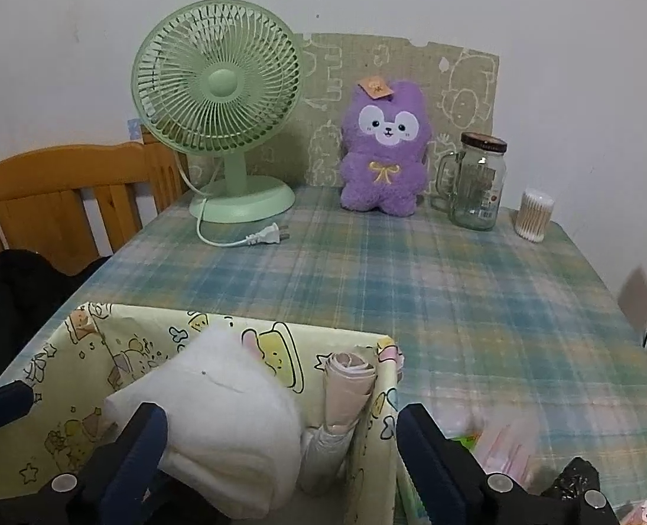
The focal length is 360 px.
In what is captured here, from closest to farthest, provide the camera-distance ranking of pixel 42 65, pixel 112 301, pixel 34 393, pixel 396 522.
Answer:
1. pixel 34 393
2. pixel 396 522
3. pixel 112 301
4. pixel 42 65

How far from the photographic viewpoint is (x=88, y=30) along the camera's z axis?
519 millimetres

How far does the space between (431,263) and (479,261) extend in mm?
74

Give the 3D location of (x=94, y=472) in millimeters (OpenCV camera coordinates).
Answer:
(-54, 49, 63)

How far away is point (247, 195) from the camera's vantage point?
56.8 cm

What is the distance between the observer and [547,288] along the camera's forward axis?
1.338 feet

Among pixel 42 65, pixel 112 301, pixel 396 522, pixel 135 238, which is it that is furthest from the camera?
pixel 42 65

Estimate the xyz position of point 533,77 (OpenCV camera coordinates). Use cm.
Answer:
(37.1, -33.5, 50.0)

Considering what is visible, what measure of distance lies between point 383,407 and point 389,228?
39.5 cm

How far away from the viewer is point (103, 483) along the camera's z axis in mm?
60

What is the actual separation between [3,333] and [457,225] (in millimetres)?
896

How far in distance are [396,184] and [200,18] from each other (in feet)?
1.17

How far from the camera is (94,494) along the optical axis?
55 millimetres

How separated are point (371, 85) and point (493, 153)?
0.21 metres

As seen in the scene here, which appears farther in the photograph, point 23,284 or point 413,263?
point 23,284

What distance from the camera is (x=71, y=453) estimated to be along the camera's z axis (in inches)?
6.43

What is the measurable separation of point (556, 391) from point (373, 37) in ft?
1.84

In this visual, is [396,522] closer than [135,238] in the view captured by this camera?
Yes

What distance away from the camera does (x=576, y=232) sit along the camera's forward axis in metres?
0.62

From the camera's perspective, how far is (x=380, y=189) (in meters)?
0.54

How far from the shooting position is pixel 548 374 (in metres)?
0.28

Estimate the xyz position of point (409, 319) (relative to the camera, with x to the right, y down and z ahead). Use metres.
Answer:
(0.086, 0.055, 0.349)

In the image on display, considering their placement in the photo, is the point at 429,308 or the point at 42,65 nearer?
the point at 429,308
